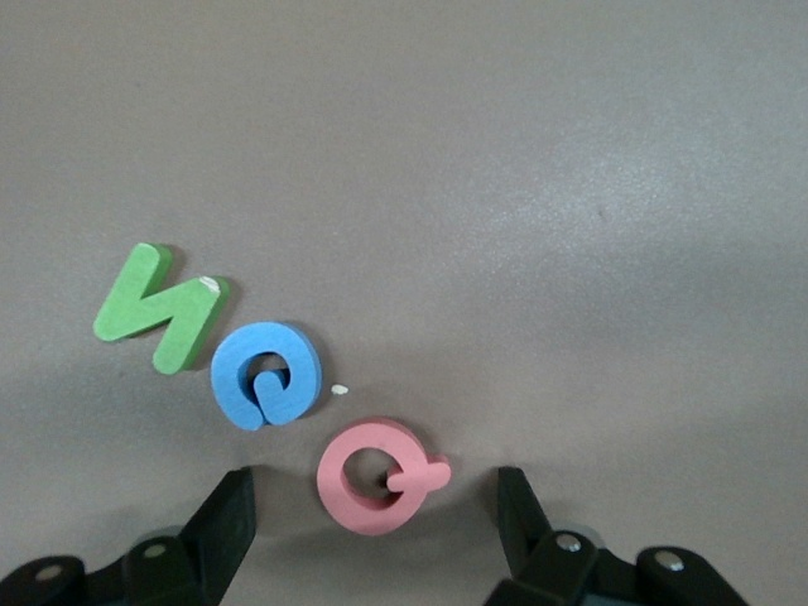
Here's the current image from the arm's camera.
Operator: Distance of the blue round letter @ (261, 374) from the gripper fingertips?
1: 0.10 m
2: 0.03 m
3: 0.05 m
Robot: 3
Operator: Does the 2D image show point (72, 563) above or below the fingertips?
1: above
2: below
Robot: 2
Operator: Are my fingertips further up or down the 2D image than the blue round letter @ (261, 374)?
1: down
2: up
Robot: 1
